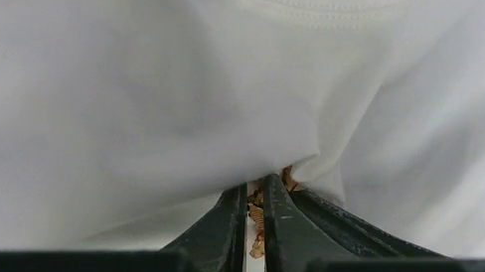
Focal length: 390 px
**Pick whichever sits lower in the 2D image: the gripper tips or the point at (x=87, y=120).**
the gripper tips

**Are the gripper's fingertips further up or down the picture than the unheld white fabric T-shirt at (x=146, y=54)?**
down

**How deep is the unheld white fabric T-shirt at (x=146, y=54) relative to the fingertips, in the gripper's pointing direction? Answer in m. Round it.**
about 0.01 metres

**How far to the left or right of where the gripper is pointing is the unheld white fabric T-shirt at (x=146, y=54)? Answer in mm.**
left: 32 millimetres

